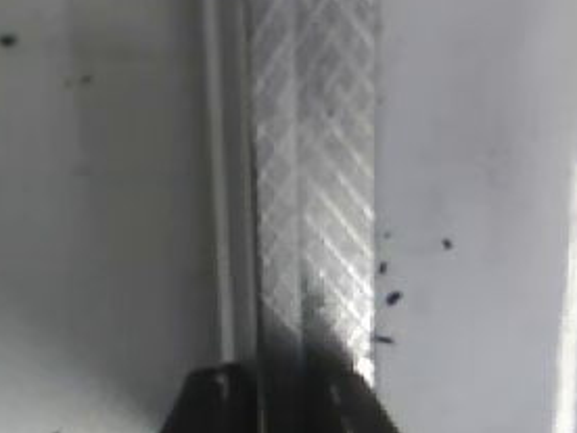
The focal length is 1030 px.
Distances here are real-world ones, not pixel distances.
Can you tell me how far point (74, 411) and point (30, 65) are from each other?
0.136 ft

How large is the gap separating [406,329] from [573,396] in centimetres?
2.9

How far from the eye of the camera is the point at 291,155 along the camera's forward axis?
10.9 cm

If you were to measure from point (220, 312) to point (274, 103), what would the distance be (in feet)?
0.09

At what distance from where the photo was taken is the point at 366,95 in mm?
111

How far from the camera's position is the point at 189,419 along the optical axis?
10.3 cm

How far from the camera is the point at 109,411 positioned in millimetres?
122

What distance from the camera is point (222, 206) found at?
0.12 meters

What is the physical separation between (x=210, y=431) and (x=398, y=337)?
0.118ft

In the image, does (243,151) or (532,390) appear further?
(532,390)

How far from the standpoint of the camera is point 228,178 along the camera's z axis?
0.374ft

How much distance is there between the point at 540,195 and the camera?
0.420ft

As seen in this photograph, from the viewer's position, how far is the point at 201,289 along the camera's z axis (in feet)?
0.39

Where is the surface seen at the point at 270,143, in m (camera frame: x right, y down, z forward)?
(-0.002, -0.008, 0.108)

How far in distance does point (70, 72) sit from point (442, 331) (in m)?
0.06

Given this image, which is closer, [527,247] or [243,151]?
[243,151]

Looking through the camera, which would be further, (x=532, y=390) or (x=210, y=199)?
(x=532, y=390)

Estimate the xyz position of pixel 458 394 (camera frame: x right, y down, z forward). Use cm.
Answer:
(2.2, 2.3, 13.5)

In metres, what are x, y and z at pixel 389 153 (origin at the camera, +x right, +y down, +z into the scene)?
(0.012, -0.007, 0.119)

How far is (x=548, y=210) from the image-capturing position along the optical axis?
0.424 ft

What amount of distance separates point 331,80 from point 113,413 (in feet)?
0.15
